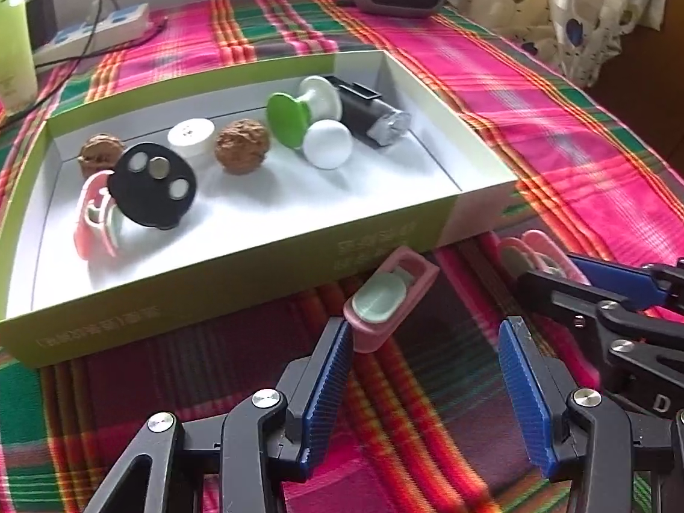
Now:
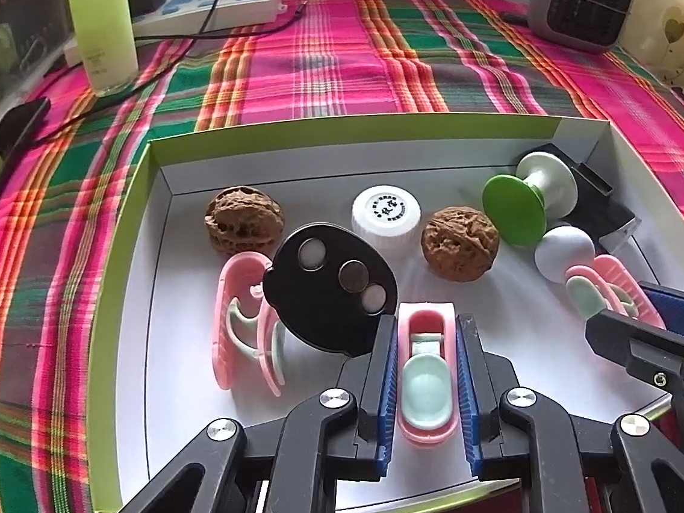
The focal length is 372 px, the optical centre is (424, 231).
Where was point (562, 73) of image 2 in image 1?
[377, 35]
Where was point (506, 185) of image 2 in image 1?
[277, 100]
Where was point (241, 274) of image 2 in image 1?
[96, 185]
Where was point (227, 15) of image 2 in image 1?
[104, 37]
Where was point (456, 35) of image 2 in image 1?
[287, 22]
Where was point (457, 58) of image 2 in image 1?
[281, 38]
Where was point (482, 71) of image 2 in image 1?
[298, 43]
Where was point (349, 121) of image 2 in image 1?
[171, 82]
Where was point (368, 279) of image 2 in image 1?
[170, 170]
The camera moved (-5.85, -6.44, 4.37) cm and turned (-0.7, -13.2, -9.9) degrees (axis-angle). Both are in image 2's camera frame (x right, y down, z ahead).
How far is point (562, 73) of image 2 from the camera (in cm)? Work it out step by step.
Same point in image 1: (377, 35)
Lens distortion: too large to triangulate
Depth by eye ~ 29.9 cm
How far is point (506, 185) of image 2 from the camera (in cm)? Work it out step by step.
Same point in image 1: (277, 100)
Lens distortion: too large to triangulate
Depth by eye ~ 15.0 cm
